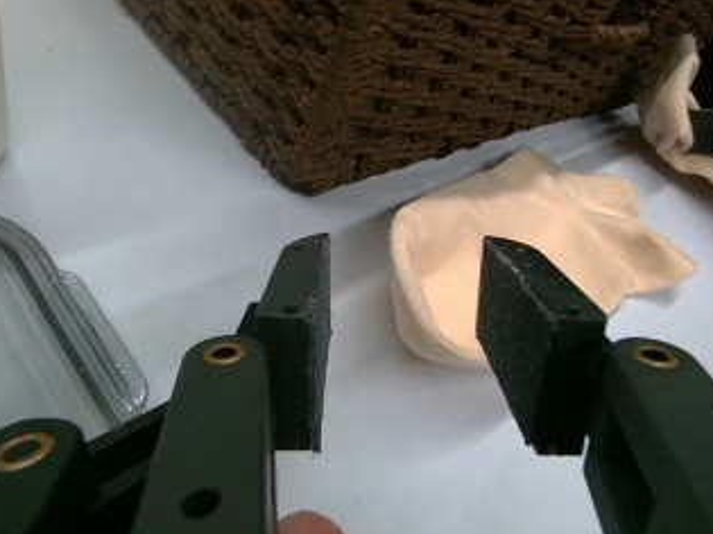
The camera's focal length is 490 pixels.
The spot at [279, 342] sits 7 centimetres from the camera.
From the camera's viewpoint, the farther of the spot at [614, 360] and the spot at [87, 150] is the spot at [87, 150].
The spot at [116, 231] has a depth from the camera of 14 centimetres.
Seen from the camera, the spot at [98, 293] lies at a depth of 13 centimetres.
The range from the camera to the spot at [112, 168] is 16 centimetres.
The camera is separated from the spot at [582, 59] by 26 centimetres.
